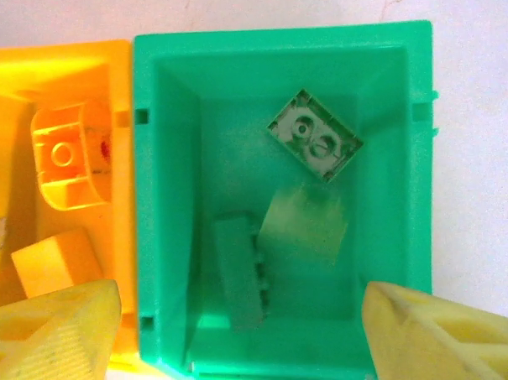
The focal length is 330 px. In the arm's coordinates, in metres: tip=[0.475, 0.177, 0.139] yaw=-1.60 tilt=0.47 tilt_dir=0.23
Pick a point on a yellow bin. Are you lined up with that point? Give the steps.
Yellow bin: pixel (22, 70)
Where the gripper would land: (264, 231)
Offset right in the image ~ -0.110 m
Offset up in the image ~ 0.084 m
Image right, in the arm's axes = (cos(yaw), sin(yaw)) = (cos(-1.60), sin(-1.60)) = (-0.029, -1.000)
Image up, in the arm's axes = (-sin(yaw), cos(yaw)) = (1.000, -0.029)
Move = offset right * image right + offset up * image up = -0.110 * (-0.029, -1.000) + 0.084 * (1.000, -0.029) = (0.087, 0.108) m
New position = tip + move = (0.475, 0.177) + (0.087, 0.108) = (0.562, 0.285) m
Length of the move = sqrt(0.087**2 + 0.108**2) = 0.139 m
Lined up (within 0.02 m)? 0.139 >= 0.02, so no
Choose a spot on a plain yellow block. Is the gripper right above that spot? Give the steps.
Plain yellow block: pixel (54, 262)
Where the gripper would land: (264, 231)
Offset right in the image ~ -0.124 m
Offset up in the image ~ -0.019 m
Image right, in the arm's axes = (cos(yaw), sin(yaw)) = (cos(-1.60), sin(-1.60)) = (-0.029, -1.000)
Image up, in the arm's axes = (-sin(yaw), cos(yaw)) = (1.000, -0.029)
Move = offset right * image right + offset up * image up = -0.124 * (-0.029, -1.000) + (-0.019) * (1.000, -0.029) = (-0.015, 0.125) m
New position = tip + move = (0.475, 0.177) + (-0.015, 0.125) = (0.460, 0.302) m
Length of the move = sqrt((-0.015)**2 + 0.125**2) = 0.126 m
Lined up (within 0.02 m)? 0.126 >= 0.02, so no
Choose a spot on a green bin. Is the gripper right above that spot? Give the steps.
Green bin: pixel (146, 187)
Where the gripper would land: (264, 231)
Offset right in the image ~ -0.047 m
Offset up in the image ~ 0.030 m
Image right, in the arm's axes = (cos(yaw), sin(yaw)) = (cos(-1.60), sin(-1.60)) = (-0.029, -1.000)
Image up, in the arm's axes = (-sin(yaw), cos(yaw)) = (1.000, -0.029)
Move = offset right * image right + offset up * image up = -0.047 * (-0.029, -1.000) + 0.030 * (1.000, -0.029) = (0.031, 0.046) m
New position = tip + move = (0.475, 0.177) + (0.031, 0.046) = (0.506, 0.223) m
Length of the move = sqrt(0.031**2 + 0.046**2) = 0.055 m
Lined up (within 0.02 m)? 0.055 >= 0.02, so no
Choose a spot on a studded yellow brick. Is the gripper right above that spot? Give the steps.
Studded yellow brick: pixel (64, 153)
Where the gripper would land: (264, 231)
Offset right in the image ~ -0.110 m
Offset up in the image ~ 0.047 m
Image right, in the arm's axes = (cos(yaw), sin(yaw)) = (cos(-1.60), sin(-1.60)) = (-0.029, -1.000)
Image up, in the arm's axes = (-sin(yaw), cos(yaw)) = (1.000, -0.029)
Move = offset right * image right + offset up * image up = -0.110 * (-0.029, -1.000) + 0.047 * (1.000, -0.029) = (0.050, 0.109) m
New position = tip + move = (0.475, 0.177) + (0.050, 0.109) = (0.525, 0.286) m
Length of the move = sqrt(0.050**2 + 0.109**2) = 0.120 m
Lined up (within 0.02 m)? 0.120 >= 0.02, so no
